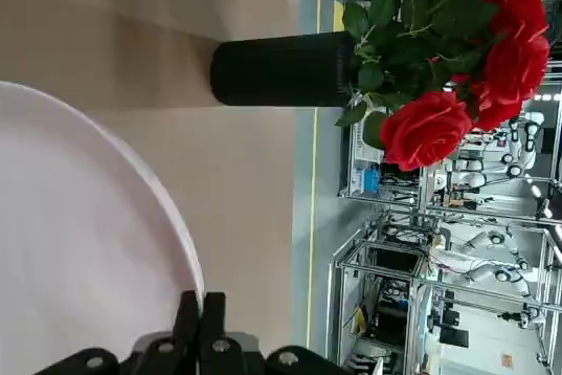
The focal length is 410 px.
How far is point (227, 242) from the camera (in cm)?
66.0
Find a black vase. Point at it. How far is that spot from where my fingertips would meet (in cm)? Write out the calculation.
Where the fingertips would meet: at (206, 308), depth ≈ 15.6 cm
Black vase: at (300, 70), depth ≈ 50.9 cm
Ahead = object depth - fingertip depth = 50.9 - 15.6 = 35.3 cm
Right of the fingertips ≈ 9.9 cm
Down from the fingertips ≈ -17.5 cm
Total distance = sqrt(ahead^2 + right^2 + down^2) = sqrt(35.3^2 + 9.9^2 + (-17.5)^2) = 40.6 cm
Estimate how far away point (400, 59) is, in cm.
48.3
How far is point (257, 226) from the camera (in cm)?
74.9
